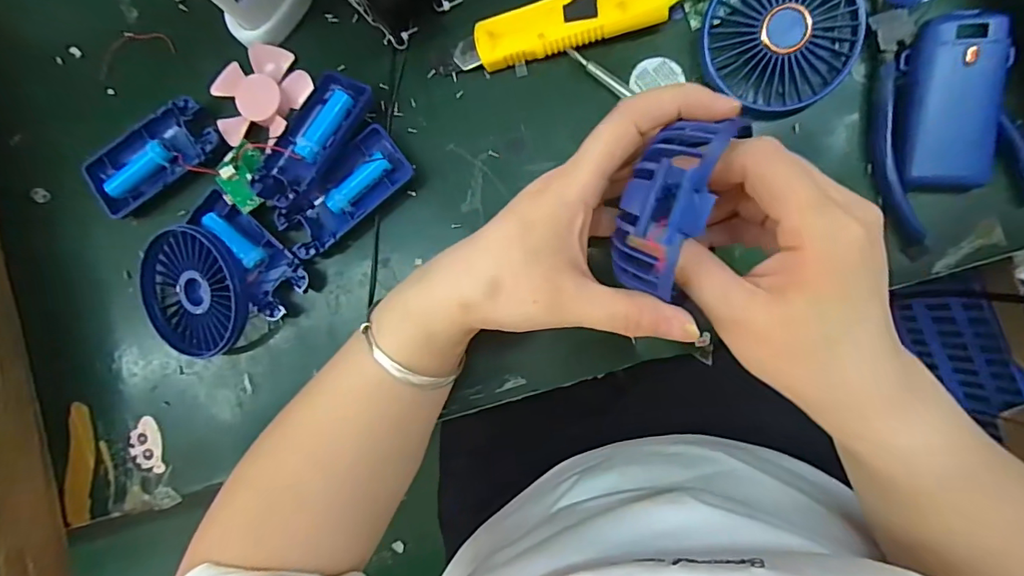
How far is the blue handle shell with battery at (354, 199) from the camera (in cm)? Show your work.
Edge pixels: (292, 251), (404, 155)
Real size ≈ 9.8 cm
Size in the image = √((404 − 292)² + (251 − 155)²) = 148 px
Focal length ≈ 480 px
Distance = focal length × real size ÷ size in the image = 480 × 9.8 ÷ 148 = 31.8 cm
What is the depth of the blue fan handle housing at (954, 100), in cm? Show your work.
Edge pixels: (965, 10), (940, 190)
Real size ≈ 10.1 cm
Size in the image = √((965 − 940)² + (190 − 10)²) = 182 px
Distance = focal length × real size ÷ size in the image = 480 × 10.1 ÷ 182 = 26.6 cm
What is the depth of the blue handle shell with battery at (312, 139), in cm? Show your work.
Edge pixels: (355, 79), (266, 202)
Real size ≈ 9.8 cm
Size in the image = √((355 − 266)² + (202 − 79)²) = 152 px
Distance = focal length × real size ÷ size in the image = 480 × 9.8 ÷ 152 = 30.9 cm
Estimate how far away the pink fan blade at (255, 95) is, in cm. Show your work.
Edge pixels: (217, 126), (295, 57)
Real size ≈ 7.1 cm
Size in the image = √((295 − 217)² + (126 − 57)²) = 104 px
Distance = focal length × real size ÷ size in the image = 480 × 7.1 ÷ 104 = 32.8 cm
